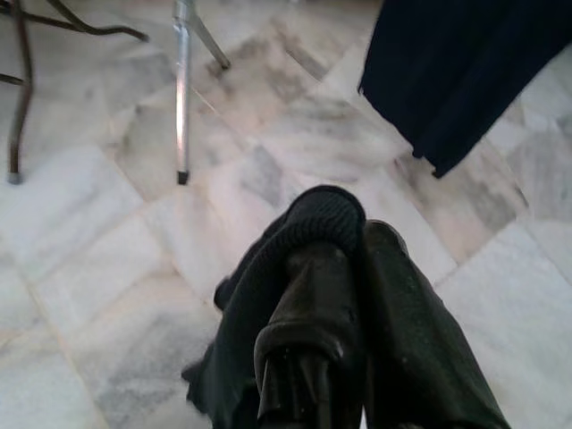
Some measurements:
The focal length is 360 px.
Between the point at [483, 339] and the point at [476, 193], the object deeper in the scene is the point at [476, 193].
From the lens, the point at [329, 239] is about 8 centimetres away.
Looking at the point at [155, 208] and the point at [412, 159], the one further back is the point at [412, 159].
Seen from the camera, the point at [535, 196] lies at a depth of 94 centimetres.
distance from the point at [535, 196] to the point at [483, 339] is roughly 44 centimetres
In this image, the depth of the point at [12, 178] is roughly 83 centimetres.
